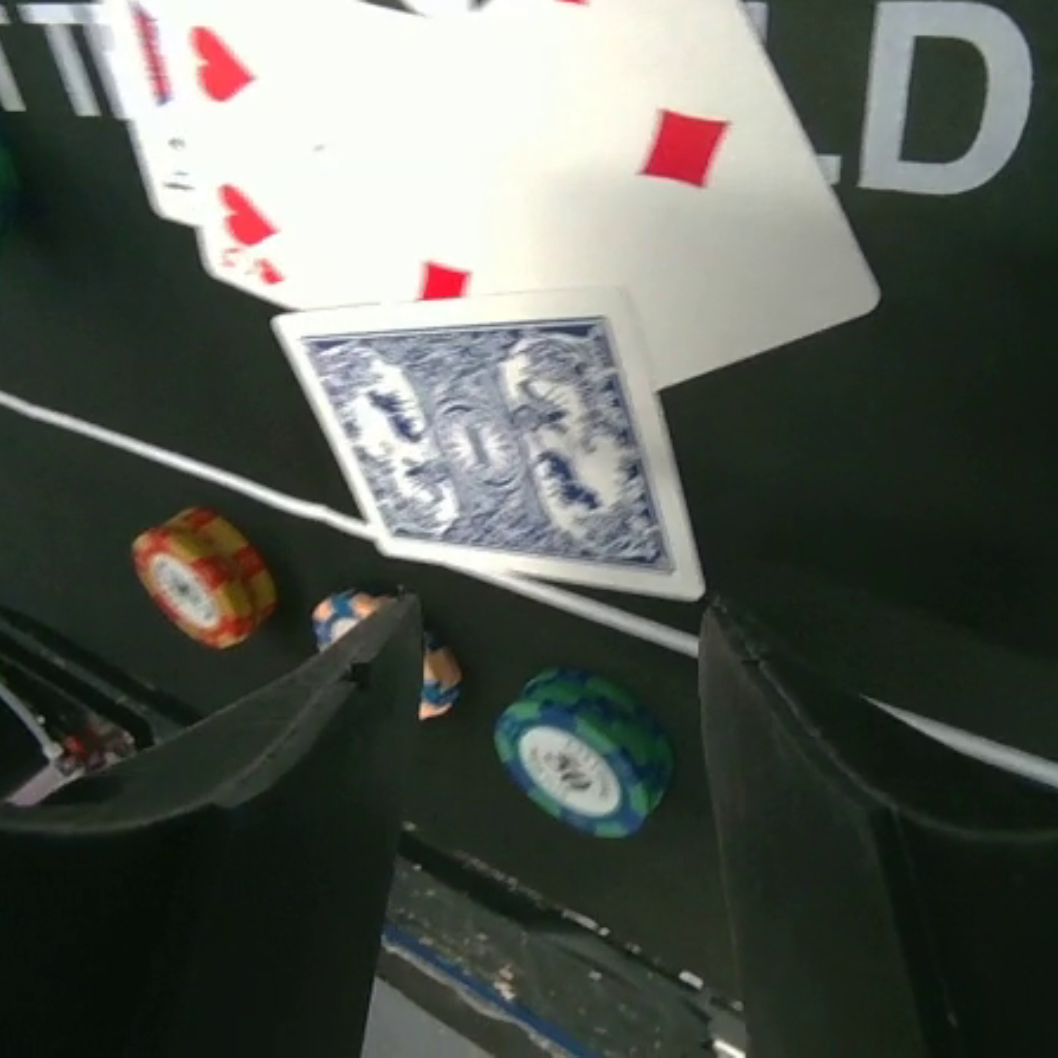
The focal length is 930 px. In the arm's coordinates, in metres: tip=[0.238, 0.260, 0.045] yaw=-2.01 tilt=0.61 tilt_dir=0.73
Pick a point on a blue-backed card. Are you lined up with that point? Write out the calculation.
Blue-backed card: at (495, 424)
Where the gripper would land if lowered vertically: (654, 518)
Gap right in the picture ~ -0.035 m
Gap up in the picture ~ 0.008 m
Picture right, in the arm's axes = (cos(yaw), sin(yaw)) = (cos(-2.01), sin(-2.01)) = (-0.425, -0.905)
Picture up, in the arm's axes = (-sin(yaw), cos(yaw)) = (0.905, -0.425)
Move = gap right * picture right + gap up * picture up = -0.035 * (-0.425, -0.905) + 0.008 * (0.905, -0.425) = (0.022, 0.028) m
New position = tip + move = (0.238, 0.260) + (0.022, 0.028) = (0.260, 0.288) m
Length of the move = sqrt(0.022**2 + 0.028**2) = 0.036 m
Lined up (within 0.02 m)? 0.036 >= 0.02, so no
